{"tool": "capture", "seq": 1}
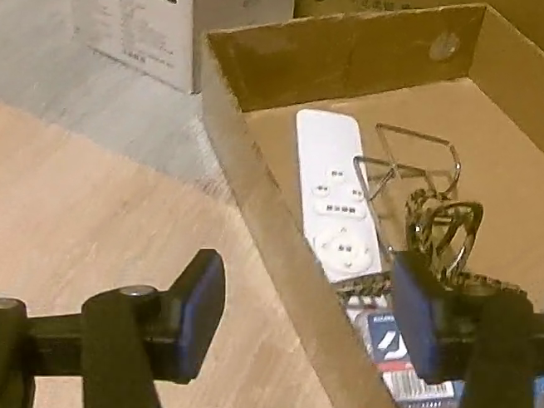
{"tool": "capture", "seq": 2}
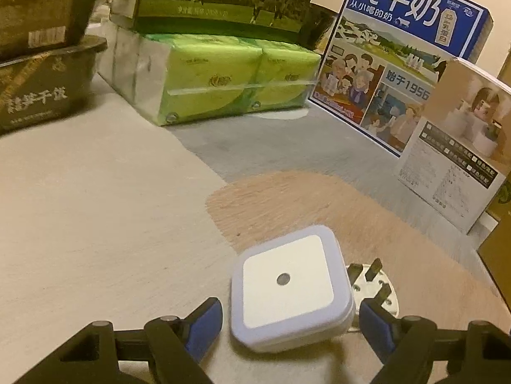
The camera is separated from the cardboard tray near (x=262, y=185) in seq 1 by 27.7 cm.
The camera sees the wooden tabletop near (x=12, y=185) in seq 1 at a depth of 32.3 cm.
